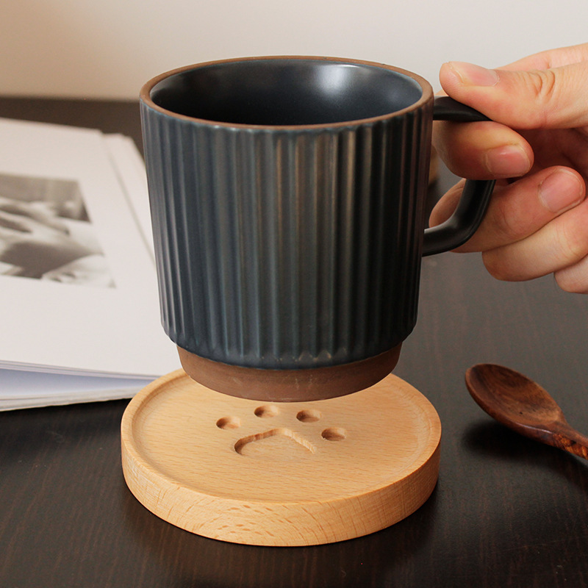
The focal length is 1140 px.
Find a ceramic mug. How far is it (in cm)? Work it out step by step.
Position in the image: (293, 218)
Endpoints: (281, 398), (305, 56)
Apparent size = sqrt((305 - 281)^2 + (398 - 56)^2) = 343 px
Actual size ≈ 9.5 cm
Distance from the camera = focal length * actual size / apparent size = 1140 * 9.5 / 343 = 31.6 cm
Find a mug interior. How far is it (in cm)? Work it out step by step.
Position in the image: (286, 92)
Endpoints: (149, 92), (422, 90)
Apparent size = sqrt((422 - 149)^2 + (92 - 90)^2) = 273 px
Actual size ≈ 8.4 cm
Distance from the camera = focal length * actual size / apparent size = 1140 * 8.4 / 273 = 35.1 cm
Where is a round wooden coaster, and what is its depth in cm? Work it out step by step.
Position in the image: (280, 460)
Endpoints: (123, 458), (436, 464)
Apparent size = sqrt((436 - 123)^2 + (464 - 458)^2) = 313 px
Actual size ≈ 9.8 cm
Distance from the camera = focal length * actual size / apparent size = 1140 * 9.8 / 313 = 35.7 cm
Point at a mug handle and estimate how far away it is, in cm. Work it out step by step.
Position in the image: (470, 193)
Endpoints: (455, 248), (461, 104)
Apparent size = sqrt((461 - 455)^2 + (248 - 104)^2) = 144 px
Actual size ≈ 4.7 cm
Distance from the camera = focal length * actual size / apparent size = 1140 * 4.7 / 144 = 37.2 cm
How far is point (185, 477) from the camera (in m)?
0.35
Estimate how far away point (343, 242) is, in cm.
31.0
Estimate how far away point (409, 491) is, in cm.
34.5
